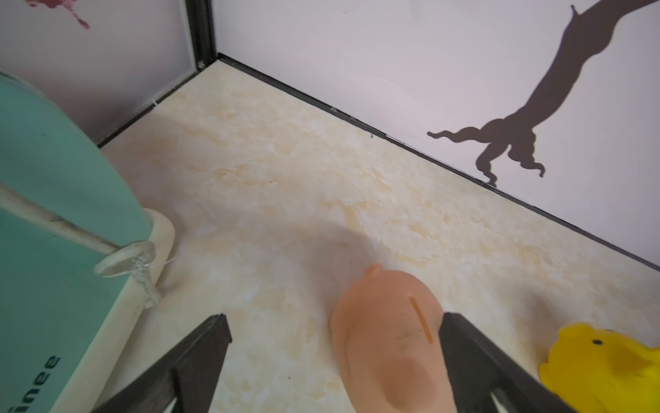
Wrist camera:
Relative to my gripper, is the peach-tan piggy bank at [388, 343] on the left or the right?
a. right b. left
a

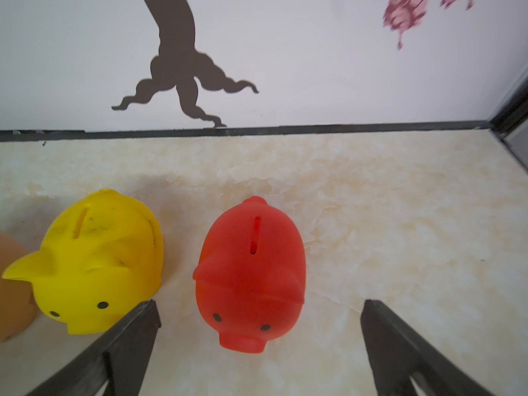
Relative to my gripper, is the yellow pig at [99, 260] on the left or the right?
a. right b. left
b

